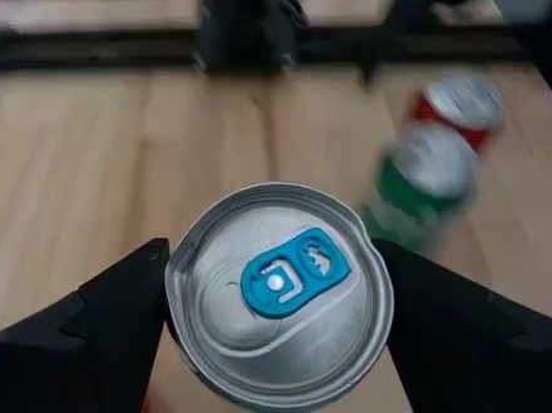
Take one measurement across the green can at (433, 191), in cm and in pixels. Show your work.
Actual size ≈ 5.8 cm
Edge pixels: (378, 171), (465, 203)
Size in the image = √((465 − 378)² + (203 − 171)²) = 93 px
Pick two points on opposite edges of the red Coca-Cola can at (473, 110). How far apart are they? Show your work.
Actual size ≈ 5.7 cm
Edge pixels: (426, 86), (500, 124)
Size in the image = √((500 − 426)² + (124 − 86)²) = 83 px
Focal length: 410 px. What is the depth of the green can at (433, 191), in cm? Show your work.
Depth = focal length × actual size / size in the image = 410 × 5.8 / 93 = 25.6 cm
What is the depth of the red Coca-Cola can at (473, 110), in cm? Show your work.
Depth = focal length × actual size / size in the image = 410 × 5.7 / 83 = 28.2 cm
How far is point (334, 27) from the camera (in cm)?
54.7
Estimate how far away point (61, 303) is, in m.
0.068
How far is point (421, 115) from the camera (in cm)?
30.6
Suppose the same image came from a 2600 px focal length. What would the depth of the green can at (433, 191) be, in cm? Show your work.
Depth = focal length × actual size / size in the image = 2600 × 5.8 / 93 = 162.2 cm
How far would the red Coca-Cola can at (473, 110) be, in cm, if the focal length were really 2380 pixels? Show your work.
Depth = focal length × actual size / size in the image = 2380 × 5.7 / 83 = 163.4 cm
